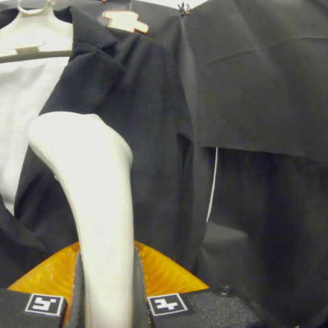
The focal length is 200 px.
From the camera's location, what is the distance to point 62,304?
2.17 inches

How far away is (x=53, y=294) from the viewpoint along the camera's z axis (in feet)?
0.211

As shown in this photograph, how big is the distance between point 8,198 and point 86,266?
4.98 inches

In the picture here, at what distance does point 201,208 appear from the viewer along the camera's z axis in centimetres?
88.9

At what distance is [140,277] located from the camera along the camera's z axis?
0.305ft

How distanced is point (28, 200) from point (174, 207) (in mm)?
167

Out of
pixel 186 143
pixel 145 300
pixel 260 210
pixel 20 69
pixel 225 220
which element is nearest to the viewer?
pixel 145 300

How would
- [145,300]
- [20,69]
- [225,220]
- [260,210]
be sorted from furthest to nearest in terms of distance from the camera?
[225,220]
[260,210]
[20,69]
[145,300]

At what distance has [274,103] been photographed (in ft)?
1.765

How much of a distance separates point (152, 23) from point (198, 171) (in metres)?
0.820

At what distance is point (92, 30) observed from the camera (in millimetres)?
180

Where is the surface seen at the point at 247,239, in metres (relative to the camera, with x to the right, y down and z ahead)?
(0.382, 0.356, 0.755)

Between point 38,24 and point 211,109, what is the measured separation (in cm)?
70.8

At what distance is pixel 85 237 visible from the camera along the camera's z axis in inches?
4.22

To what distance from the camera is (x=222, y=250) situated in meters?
0.828

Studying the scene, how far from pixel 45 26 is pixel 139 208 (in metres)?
0.296

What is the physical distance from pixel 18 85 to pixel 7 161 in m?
0.099

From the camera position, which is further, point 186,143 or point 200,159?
point 200,159

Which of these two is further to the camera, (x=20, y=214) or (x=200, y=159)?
(x=200, y=159)

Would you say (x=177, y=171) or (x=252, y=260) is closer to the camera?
(x=177, y=171)

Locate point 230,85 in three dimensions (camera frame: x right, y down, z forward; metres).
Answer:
(0.270, -0.326, 0.676)

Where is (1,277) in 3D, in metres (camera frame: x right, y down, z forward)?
(-0.177, 0.161, 0.139)

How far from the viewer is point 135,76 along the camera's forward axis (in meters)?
0.219
